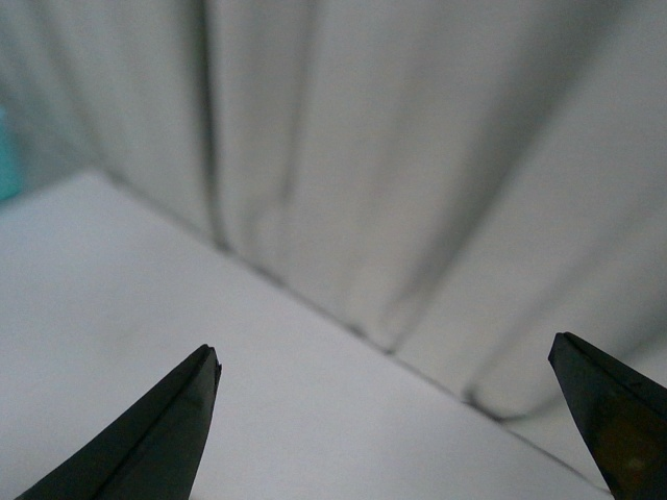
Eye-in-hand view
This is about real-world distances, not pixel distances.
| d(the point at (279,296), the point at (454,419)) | 233 mm |
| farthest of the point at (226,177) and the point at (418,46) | the point at (226,177) |
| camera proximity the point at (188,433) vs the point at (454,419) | the point at (188,433) |
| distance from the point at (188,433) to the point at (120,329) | 417 mm |
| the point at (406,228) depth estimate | 305 mm |
